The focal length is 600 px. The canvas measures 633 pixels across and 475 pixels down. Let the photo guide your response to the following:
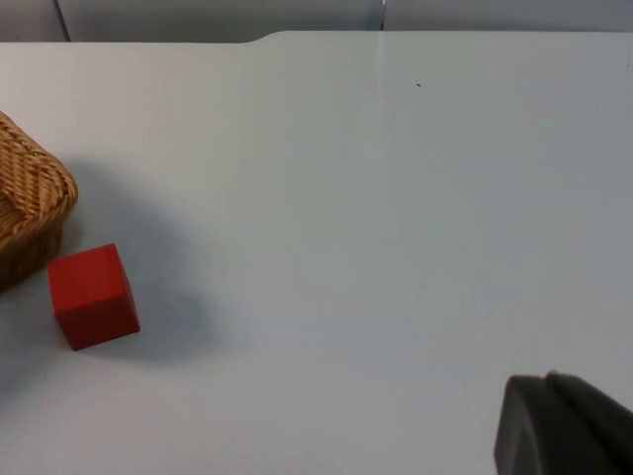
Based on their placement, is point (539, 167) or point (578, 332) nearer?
point (578, 332)

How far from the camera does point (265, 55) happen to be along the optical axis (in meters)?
0.715

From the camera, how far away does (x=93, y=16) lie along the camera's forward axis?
773 mm

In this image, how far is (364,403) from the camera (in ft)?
1.368

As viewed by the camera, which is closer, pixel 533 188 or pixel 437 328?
pixel 437 328

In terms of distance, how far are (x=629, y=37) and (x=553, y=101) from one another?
19.2 cm

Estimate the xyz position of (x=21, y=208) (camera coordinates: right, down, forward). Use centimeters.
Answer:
(-25.2, -4.0, 52.1)

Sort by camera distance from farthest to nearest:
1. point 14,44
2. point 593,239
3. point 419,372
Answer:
1. point 14,44
2. point 593,239
3. point 419,372

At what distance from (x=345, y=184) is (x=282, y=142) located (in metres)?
0.087

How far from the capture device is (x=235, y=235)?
522 millimetres

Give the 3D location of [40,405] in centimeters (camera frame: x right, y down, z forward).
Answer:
(-18.7, 10.3, 41.4)

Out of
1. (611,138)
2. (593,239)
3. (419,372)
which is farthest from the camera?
(611,138)

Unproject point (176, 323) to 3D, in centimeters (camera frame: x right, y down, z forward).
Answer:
(-10.6, 5.2, 46.0)

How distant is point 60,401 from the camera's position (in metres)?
0.417

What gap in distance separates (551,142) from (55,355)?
19.48 inches

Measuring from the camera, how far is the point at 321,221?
21.06 inches

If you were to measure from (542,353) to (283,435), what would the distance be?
19.9cm

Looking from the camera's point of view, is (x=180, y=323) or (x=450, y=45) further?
(x=450, y=45)

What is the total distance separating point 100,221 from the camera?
53.0cm

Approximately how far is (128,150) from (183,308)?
0.207 m

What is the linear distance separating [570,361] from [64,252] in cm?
40.7

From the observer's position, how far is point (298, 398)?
1.374 ft

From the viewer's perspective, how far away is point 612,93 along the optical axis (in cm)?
67.0
